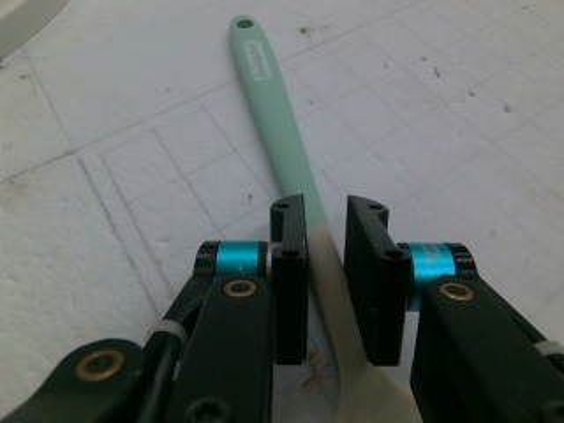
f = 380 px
Operator: Compute the depth of the surface at (550, 161) in camera coordinates. In inches, please. Round it.
Robot: roughly 5in
Operator: The surface at (81, 29) — depth (inches)? Round it.
Robot: roughly 6in
Operator: From where the camera stands, is the surface at (0, 358) or the surface at (413, 180) closer?
Robot: the surface at (0, 358)
Operator: Checking: how far is the surface at (205, 168) from my camera right now (inches)? Round it.
Robot: roughly 5in
